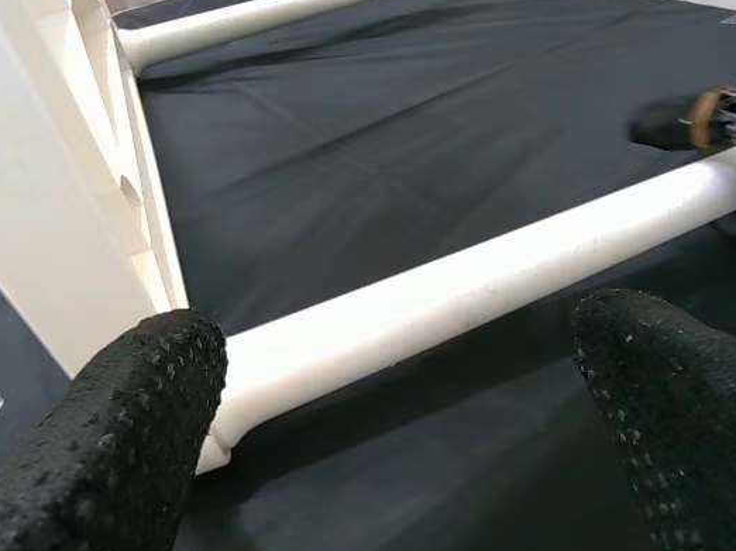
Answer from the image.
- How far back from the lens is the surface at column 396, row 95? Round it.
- 19in
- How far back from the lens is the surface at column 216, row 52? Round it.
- 25in
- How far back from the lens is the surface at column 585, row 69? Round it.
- 20in
